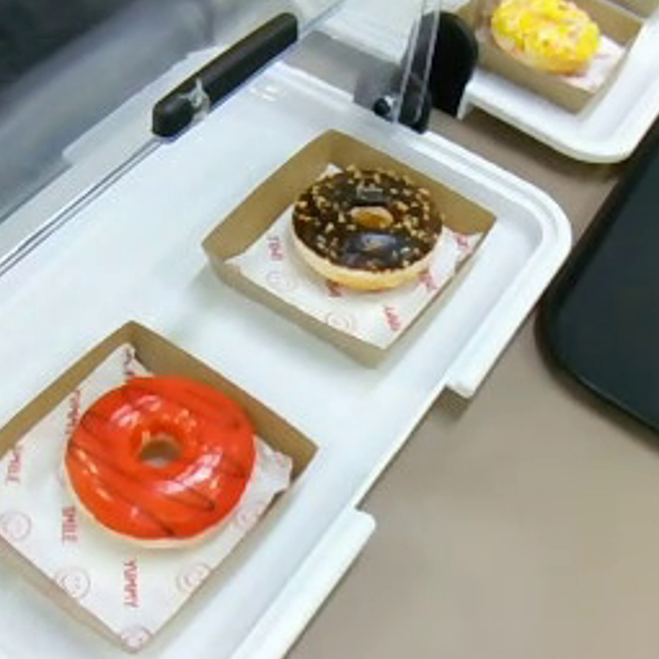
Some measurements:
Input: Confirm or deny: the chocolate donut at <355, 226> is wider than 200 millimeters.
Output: Nope
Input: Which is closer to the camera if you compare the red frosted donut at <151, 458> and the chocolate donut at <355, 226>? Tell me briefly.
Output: The red frosted donut is in front.
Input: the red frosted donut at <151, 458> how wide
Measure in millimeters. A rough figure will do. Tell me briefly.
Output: It's about 95 millimeters across.
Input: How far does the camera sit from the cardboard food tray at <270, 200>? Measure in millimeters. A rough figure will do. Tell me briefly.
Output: Roughly 577 millimeters.
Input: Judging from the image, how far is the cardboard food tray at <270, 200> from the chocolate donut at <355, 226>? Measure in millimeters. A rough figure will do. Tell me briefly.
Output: I get 57 millimeters.
